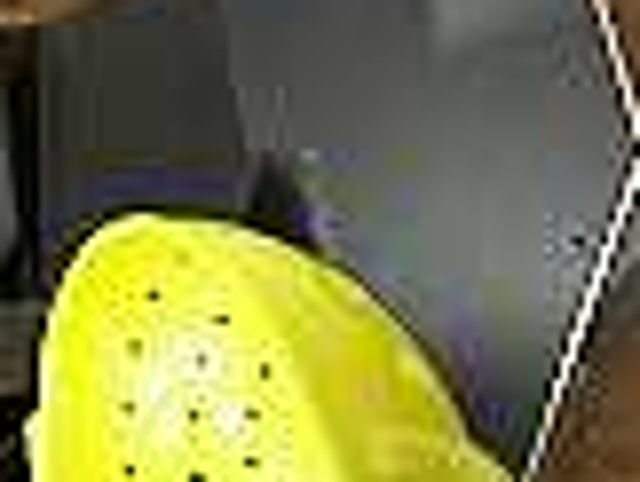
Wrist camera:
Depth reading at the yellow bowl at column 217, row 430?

22cm

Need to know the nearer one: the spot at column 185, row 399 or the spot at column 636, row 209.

the spot at column 185, row 399

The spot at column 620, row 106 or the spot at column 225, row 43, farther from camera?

the spot at column 225, row 43

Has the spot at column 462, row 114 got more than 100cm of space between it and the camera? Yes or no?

no

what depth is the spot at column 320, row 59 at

46cm

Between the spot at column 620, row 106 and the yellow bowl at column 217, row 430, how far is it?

30cm

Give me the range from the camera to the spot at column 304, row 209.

45cm

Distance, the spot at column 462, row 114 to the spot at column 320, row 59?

10cm

